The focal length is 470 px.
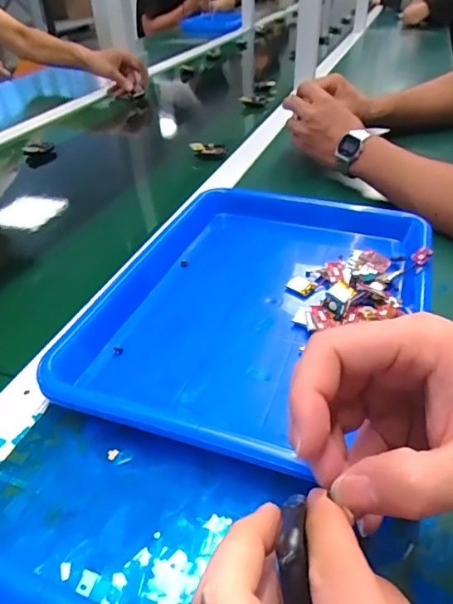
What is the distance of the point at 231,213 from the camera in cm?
53.7

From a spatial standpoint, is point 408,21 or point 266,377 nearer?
point 266,377

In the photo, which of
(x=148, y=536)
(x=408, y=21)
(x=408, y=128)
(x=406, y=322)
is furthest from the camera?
(x=408, y=21)

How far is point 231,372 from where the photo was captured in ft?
1.13

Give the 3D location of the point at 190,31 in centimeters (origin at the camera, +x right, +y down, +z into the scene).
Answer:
(-14.4, -108.1, 187.2)

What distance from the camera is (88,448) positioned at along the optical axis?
0.30 meters

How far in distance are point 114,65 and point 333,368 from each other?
3.320 ft

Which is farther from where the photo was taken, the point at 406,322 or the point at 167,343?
the point at 167,343

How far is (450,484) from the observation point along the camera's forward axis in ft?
0.51

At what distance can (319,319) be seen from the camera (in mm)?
371

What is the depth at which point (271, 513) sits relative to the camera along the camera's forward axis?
164 mm

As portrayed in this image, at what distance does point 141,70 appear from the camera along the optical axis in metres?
1.00

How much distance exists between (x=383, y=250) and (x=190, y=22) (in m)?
1.80

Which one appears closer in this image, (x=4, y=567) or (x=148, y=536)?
(x=4, y=567)

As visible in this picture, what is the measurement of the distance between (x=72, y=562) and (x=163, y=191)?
1152mm

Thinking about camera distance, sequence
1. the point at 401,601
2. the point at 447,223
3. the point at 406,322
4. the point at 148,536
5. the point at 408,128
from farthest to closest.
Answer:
the point at 408,128
the point at 447,223
the point at 148,536
the point at 406,322
the point at 401,601

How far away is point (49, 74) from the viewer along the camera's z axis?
41.11 inches

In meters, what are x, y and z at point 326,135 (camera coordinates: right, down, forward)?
(0.129, -0.215, 0.607)

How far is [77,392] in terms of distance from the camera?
11.72 inches

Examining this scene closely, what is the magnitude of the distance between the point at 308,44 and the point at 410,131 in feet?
1.20

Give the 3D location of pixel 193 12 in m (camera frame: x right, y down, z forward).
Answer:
(-0.142, -1.252, 2.027)

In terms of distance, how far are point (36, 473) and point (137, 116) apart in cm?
93.7

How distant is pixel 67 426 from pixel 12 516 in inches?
2.49
